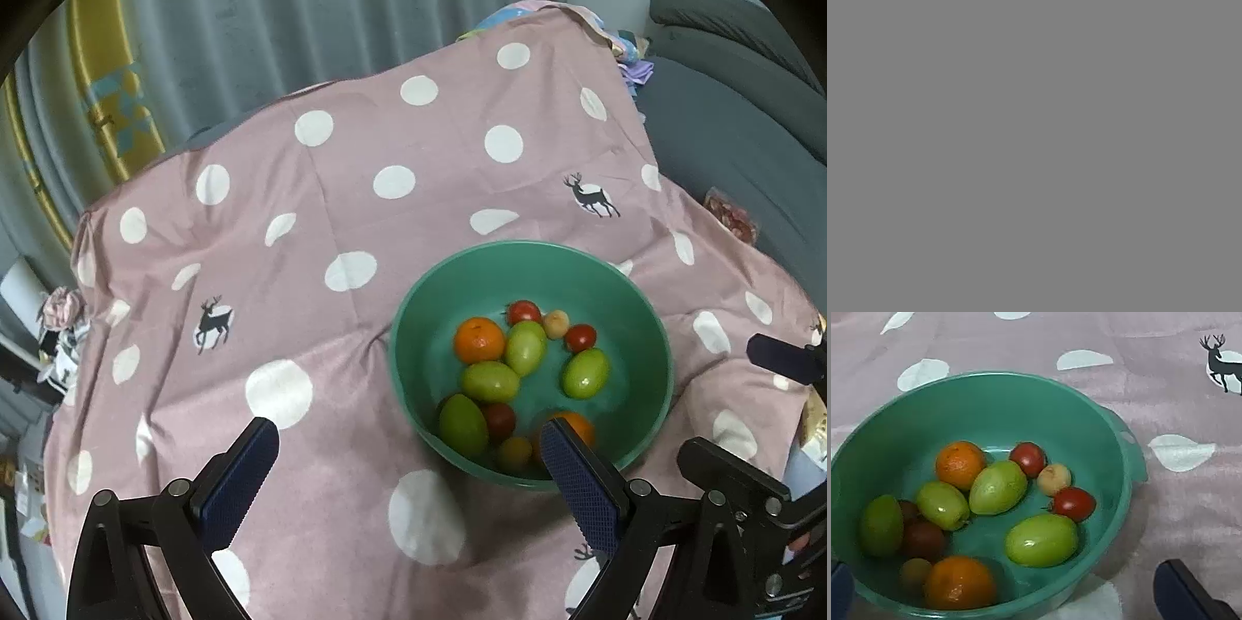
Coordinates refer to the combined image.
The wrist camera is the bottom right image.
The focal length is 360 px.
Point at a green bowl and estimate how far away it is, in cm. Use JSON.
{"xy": [971, 379], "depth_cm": 29.6}
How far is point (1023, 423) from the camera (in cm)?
30.8
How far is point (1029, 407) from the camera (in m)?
0.298
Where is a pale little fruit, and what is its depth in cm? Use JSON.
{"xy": [1054, 479], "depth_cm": 28.2}
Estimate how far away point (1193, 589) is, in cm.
8.8
